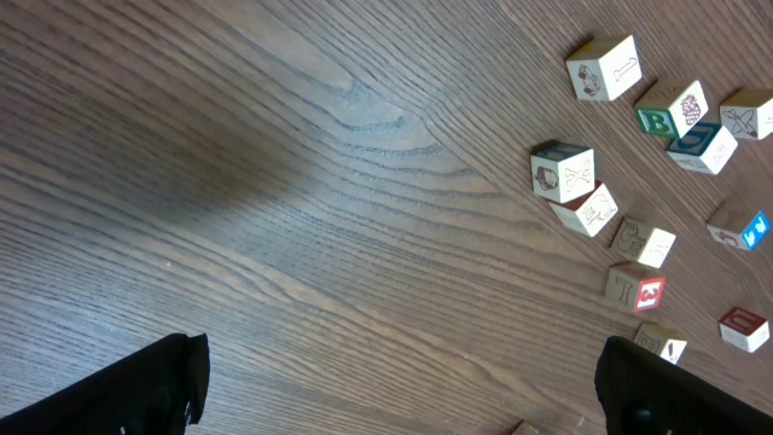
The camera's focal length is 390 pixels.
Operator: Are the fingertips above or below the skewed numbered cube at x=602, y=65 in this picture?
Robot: The fingertips appear below the skewed numbered cube at x=602, y=65 in the picture.
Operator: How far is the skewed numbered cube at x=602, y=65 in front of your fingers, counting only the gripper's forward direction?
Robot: The skewed numbered cube at x=602, y=65: 0.191 m.
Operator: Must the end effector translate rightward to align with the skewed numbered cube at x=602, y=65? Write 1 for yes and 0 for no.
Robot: 1
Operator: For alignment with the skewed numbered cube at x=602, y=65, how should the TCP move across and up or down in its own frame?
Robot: It's 0.135 m right and 0.051 m up in the gripper's frame.
